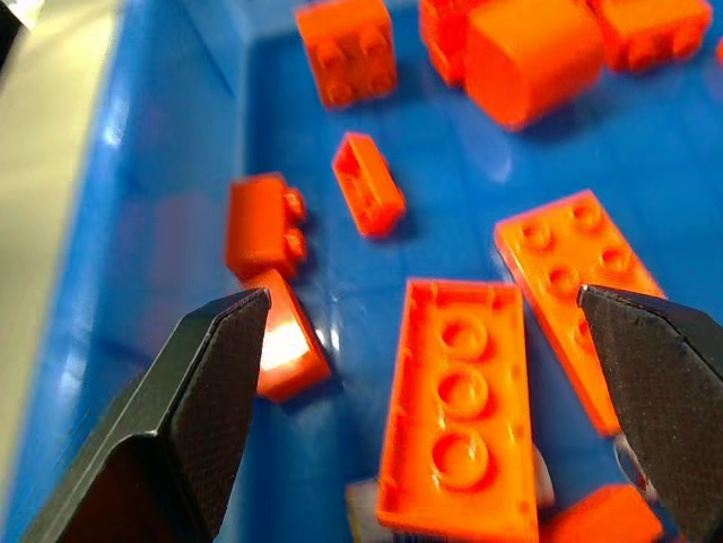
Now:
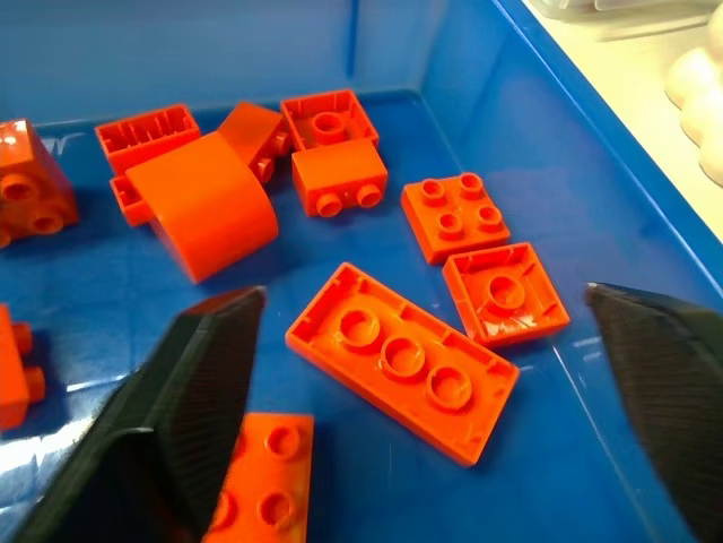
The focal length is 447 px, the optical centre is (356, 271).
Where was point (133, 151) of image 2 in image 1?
[454, 12]
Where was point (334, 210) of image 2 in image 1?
[646, 63]
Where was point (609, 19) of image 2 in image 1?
out of view
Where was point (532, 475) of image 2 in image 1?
out of view
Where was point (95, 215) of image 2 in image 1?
[409, 80]
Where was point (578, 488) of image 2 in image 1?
out of view
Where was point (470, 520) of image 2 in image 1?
out of view
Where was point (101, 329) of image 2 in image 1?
[434, 169]
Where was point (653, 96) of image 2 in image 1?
out of view
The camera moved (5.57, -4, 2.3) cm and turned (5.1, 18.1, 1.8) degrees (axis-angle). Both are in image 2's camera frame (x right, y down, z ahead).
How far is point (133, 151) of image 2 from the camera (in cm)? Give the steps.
In image 1: (454, 12)
Lens distortion: small
Without the rotation = (454, 12) rotated by (-5.1, -18.1, -1.8) degrees = (303, 66)
Parallax in x = 303 − 133 = 170 px
Pixels from centre = 303 − 356 = -53 px
Depth = (focal length × move right − pixels from centre × move ahead) ÷ parallax = (447 × 5.57 − (-53) × 2.3) ÷ 170 = (2489.79 − (-121.9)) ÷ 170 = 2611.69 ÷ 170 = 15.4 cm
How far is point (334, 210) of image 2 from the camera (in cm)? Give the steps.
In image 1: (646, 63)
Lens distortion: small
Without the rotation = (646, 63) rotated by (-5.1, -18.1, -1.8) degrees = (464, 127)
Parallax in x = 464 − 334 = 130 px
Pixels from centre = 464 − 356 = 108 px
Depth = (focal length × move right − pixels from centre × move ahead) ÷ parallax = (447 × 5.57 − 108 × 2.3) ÷ 130 = (2489.79 − 248.4) ÷ 130 = 2241.39 ÷ 130 = 17.2 cm
